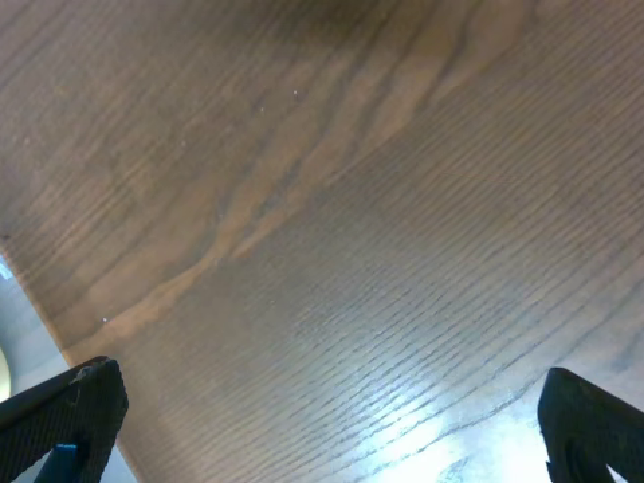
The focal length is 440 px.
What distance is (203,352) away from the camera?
0.954ft

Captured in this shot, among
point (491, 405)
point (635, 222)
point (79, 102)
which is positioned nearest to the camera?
point (635, 222)

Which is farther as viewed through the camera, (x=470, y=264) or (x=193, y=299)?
(x=193, y=299)

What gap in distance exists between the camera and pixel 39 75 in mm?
290

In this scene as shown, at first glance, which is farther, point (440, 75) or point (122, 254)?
point (122, 254)

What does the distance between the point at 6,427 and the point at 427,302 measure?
0.218m

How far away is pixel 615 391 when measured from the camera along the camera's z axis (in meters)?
0.239

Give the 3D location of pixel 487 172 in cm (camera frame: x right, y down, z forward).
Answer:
(9.2, -3.8, 23.9)

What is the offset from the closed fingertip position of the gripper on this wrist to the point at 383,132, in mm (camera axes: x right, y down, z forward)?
(34, -97, 154)

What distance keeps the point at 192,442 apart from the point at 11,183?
0.727 ft

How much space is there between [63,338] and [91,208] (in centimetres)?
9.9

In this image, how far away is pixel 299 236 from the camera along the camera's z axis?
266 mm

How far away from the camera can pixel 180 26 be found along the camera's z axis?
0.266m

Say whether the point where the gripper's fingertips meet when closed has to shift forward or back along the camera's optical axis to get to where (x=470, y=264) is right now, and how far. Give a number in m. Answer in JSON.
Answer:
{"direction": "forward", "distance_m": 0.152}

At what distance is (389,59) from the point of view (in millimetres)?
243

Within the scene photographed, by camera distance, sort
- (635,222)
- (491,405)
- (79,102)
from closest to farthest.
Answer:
(635,222) < (491,405) < (79,102)

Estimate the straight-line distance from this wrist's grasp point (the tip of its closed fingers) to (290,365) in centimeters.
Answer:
19.0

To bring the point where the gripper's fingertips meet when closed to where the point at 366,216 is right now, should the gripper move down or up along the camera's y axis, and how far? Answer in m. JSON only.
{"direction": "up", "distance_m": 0.049}

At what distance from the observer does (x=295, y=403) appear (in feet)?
0.922

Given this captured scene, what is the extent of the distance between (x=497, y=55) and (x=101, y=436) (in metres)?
0.243

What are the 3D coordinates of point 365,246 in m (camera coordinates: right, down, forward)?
(0.026, 0.003, 0.259)

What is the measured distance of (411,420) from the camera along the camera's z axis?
266 millimetres

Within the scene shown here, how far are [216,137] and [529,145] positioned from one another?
0.595ft

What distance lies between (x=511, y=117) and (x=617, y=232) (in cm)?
8.4

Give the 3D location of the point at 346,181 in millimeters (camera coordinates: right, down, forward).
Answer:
(15, -35, 256)

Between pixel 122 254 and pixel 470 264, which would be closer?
pixel 470 264

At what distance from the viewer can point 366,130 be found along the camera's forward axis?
25.0 centimetres
